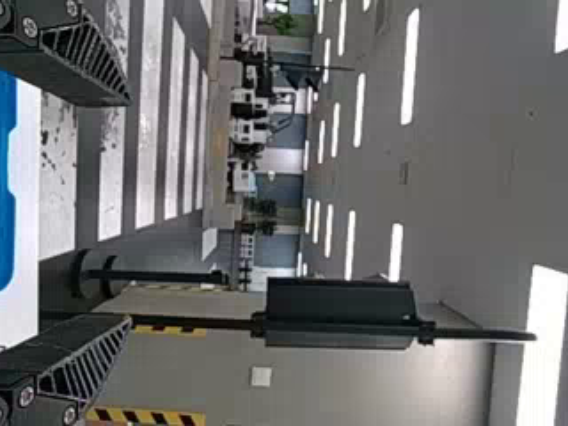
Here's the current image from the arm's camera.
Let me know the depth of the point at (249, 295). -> 3.15 m
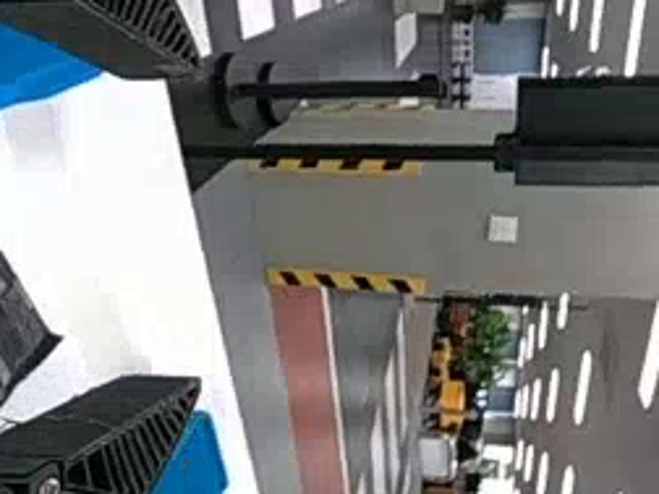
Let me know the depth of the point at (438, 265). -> 2.66 m
